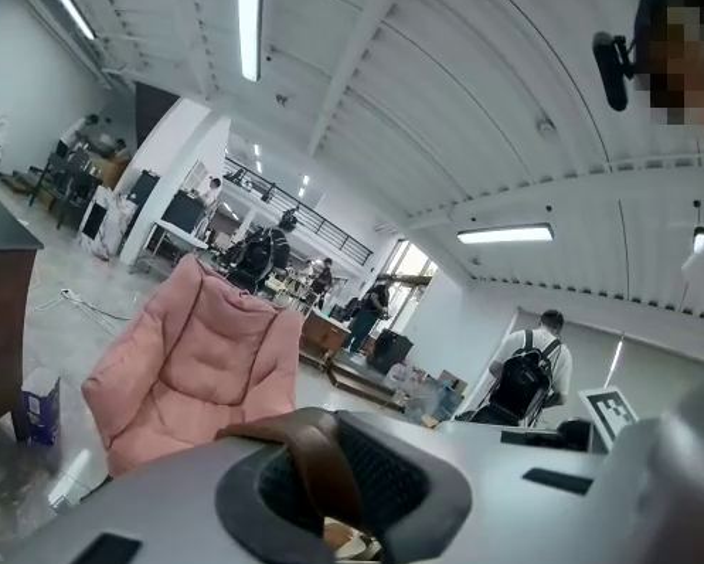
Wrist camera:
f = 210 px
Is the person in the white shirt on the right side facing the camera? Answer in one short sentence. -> No, that person has their back to the camera.
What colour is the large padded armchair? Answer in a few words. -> Pink.
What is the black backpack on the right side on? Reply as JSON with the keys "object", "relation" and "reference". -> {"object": "black backpack", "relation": "on", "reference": "back of the person in the white shirt"}
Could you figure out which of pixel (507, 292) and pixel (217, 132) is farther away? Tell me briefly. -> Pixel (507, 292), by depth.
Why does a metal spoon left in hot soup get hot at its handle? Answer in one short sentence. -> Metal conducts heat well, so heat travels from the soup up to the handle.
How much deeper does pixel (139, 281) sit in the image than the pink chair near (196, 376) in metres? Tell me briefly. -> About 1.26 metres further away.
